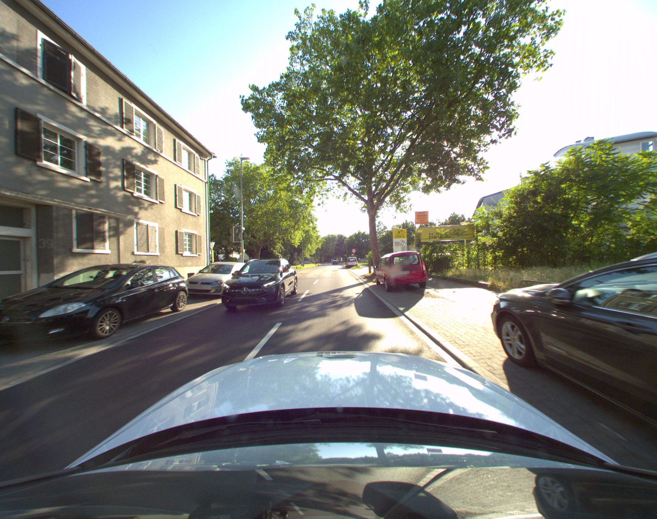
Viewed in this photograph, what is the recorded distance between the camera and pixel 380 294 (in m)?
9.99

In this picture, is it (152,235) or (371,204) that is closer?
(152,235)

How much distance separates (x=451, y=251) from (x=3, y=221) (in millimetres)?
20476

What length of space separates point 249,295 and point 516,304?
22.2 feet

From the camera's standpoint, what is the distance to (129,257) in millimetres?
11605

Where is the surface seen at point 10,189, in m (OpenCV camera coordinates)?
(-9.72, -2.03, 7.39)

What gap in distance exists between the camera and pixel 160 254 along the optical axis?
13.7 meters

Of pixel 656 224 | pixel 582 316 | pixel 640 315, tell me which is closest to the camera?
pixel 640 315

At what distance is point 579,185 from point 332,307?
16.8 meters

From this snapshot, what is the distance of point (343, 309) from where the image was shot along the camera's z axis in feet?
23.4

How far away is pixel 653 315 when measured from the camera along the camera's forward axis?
1.74 meters

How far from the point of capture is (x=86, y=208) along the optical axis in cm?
947

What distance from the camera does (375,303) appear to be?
8.11 m

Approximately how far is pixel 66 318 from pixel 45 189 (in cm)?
702

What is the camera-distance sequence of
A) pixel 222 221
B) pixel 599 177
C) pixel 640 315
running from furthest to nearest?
1. pixel 222 221
2. pixel 599 177
3. pixel 640 315

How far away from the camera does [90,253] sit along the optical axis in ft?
31.6

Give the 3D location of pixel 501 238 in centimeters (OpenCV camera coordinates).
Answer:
(1000, -117, 1463)

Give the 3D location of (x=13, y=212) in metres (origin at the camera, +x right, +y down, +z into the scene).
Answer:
(-10.18, -1.43, 7.84)

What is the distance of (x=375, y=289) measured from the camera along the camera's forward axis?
11.3m

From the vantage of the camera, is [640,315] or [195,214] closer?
[640,315]

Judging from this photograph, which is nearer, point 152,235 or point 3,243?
point 3,243

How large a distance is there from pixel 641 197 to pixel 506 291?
711 inches

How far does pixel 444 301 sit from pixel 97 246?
13302 mm
